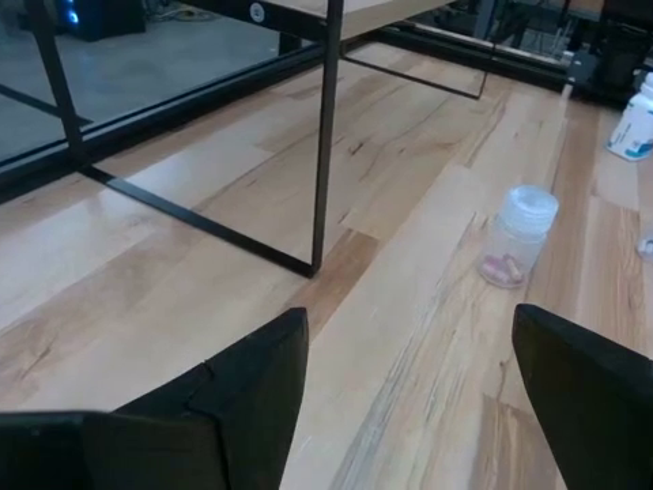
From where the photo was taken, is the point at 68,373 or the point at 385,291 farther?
the point at 385,291

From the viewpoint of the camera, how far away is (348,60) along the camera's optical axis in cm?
62.6

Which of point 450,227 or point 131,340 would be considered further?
point 450,227

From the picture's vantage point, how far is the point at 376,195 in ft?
1.169

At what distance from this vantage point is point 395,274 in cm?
28.4

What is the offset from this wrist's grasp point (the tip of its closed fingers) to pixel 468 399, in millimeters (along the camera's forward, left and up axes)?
(108, -51, -58)

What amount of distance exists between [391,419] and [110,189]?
0.255 m

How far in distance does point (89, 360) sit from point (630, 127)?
526mm

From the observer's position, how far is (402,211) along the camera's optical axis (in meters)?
0.342

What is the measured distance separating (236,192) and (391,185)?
0.126 meters

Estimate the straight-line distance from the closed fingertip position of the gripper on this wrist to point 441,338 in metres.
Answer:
0.149

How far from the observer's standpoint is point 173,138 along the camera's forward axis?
1.316ft

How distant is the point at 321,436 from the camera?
7.77 inches

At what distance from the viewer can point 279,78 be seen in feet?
1.752

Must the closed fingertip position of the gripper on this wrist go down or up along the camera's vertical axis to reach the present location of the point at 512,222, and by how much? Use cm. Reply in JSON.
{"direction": "up", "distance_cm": 3.4}

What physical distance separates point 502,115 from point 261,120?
11.50 inches

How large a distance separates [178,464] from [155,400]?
15 millimetres

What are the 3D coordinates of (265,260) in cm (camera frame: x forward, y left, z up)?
(28.6, 3.8, -1.0)

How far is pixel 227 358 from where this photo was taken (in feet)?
0.257

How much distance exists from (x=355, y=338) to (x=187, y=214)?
15.3 centimetres

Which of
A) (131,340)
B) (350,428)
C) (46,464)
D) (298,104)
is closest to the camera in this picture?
(46,464)

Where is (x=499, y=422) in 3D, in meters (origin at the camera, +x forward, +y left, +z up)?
(0.206, -0.085, -0.087)

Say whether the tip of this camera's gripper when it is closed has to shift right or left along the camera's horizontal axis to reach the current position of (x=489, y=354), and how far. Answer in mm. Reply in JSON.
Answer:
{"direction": "right", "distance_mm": 70}

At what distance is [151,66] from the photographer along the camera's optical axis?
110.17 inches

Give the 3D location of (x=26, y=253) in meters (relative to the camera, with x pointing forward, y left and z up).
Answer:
(0.274, 0.175, -0.005)

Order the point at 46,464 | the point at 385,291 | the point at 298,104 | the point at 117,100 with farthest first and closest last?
the point at 117,100 > the point at 298,104 > the point at 385,291 > the point at 46,464
